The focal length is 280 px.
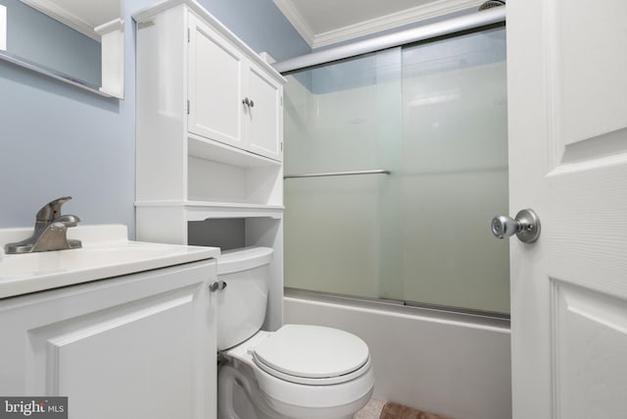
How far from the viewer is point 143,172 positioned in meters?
1.03

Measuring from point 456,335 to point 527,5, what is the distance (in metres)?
1.23

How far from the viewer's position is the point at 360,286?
159 cm

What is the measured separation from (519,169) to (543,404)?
395mm

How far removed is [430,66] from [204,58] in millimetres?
1124

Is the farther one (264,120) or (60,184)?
(264,120)

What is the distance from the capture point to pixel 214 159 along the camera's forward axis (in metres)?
1.34

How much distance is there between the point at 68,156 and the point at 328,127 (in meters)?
1.25

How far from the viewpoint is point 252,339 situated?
1143 mm

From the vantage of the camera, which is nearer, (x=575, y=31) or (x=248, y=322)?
(x=575, y=31)

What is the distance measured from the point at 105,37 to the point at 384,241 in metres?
1.46

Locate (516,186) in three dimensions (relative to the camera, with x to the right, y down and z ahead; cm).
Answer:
(39, -4, 53)

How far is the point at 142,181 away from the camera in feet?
3.38

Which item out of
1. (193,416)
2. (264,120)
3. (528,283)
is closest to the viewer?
(528,283)

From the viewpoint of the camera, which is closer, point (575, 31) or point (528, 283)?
point (575, 31)

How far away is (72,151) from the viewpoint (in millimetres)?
875

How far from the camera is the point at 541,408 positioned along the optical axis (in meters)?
0.46

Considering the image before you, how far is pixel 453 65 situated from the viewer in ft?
4.75

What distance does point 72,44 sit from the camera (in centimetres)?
88

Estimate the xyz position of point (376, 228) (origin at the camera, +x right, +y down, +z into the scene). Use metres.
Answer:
(0.35, 0.10, 1.57)

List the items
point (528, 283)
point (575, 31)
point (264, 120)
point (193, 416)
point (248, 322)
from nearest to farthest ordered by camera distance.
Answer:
point (575, 31), point (528, 283), point (193, 416), point (248, 322), point (264, 120)

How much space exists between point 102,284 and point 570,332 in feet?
2.53

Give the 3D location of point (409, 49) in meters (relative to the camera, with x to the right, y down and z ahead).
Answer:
(0.51, -0.84, 1.49)
